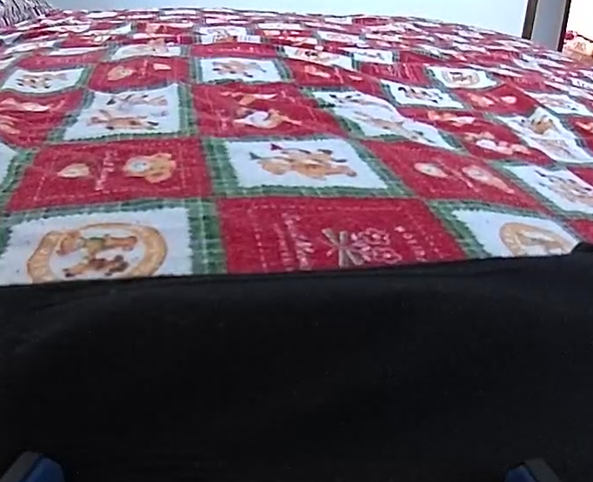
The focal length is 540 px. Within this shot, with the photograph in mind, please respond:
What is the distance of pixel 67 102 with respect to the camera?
0.382m

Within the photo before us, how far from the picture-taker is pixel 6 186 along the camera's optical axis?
23.6 cm

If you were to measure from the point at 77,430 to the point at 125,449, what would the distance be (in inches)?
0.45

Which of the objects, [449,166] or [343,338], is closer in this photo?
[343,338]

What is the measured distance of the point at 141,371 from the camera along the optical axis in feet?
0.368

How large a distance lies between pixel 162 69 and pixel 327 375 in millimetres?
444

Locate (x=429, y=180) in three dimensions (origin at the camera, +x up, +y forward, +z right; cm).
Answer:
(3.4, 28.3, 7.2)

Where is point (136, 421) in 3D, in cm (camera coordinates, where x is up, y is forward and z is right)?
(-3.8, 10.6, -3.4)

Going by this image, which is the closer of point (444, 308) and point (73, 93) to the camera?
point (444, 308)

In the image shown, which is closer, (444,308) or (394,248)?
(444,308)

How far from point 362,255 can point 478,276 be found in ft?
0.174

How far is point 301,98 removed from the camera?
42.6 centimetres

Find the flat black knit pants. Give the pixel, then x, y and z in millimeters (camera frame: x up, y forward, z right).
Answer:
(297,396), at (-35, 116, 0)

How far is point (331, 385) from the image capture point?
4.69 inches

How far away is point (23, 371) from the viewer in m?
0.107

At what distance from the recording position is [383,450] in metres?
0.109

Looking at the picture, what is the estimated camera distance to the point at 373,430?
113mm

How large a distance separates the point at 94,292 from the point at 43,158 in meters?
0.176
